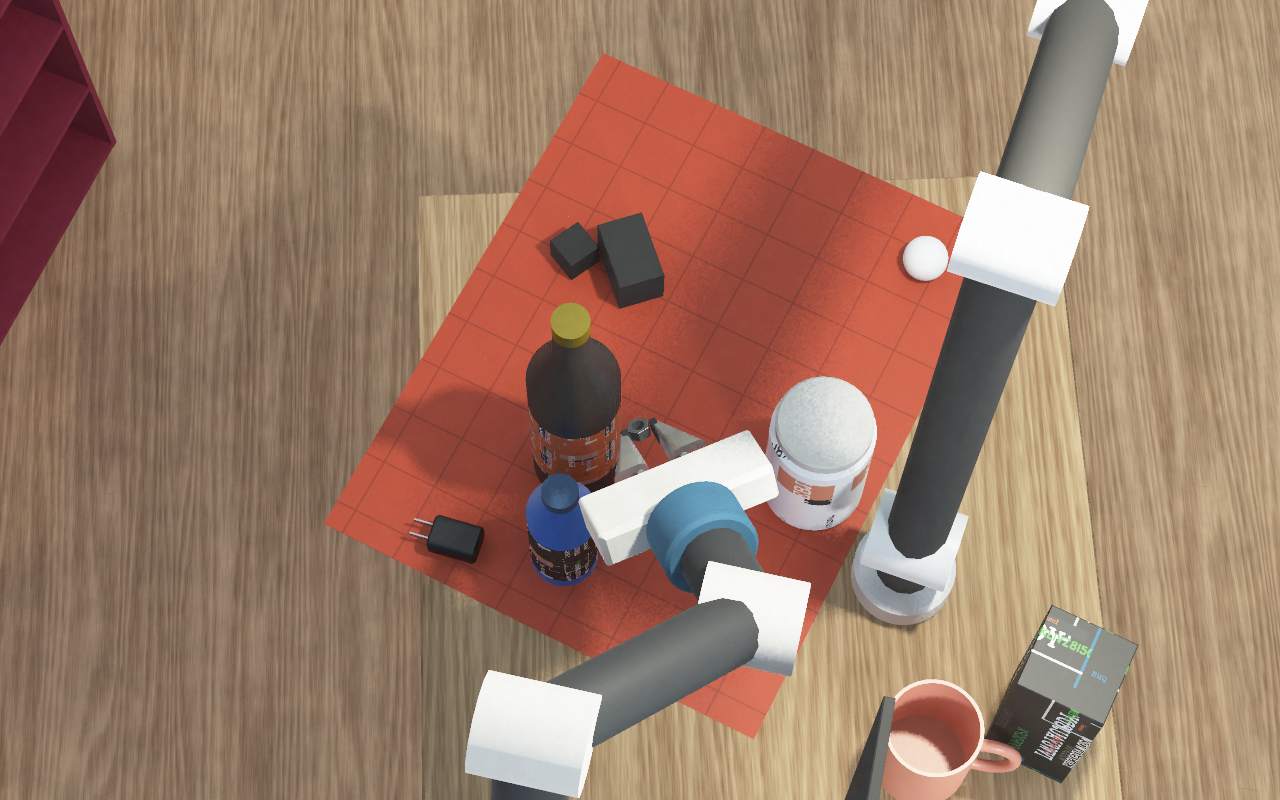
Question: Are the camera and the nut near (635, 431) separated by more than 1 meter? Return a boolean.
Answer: true

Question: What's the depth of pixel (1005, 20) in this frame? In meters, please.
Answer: Maybe 3.30 meters.

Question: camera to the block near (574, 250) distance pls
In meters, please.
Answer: About 2.18 meters.

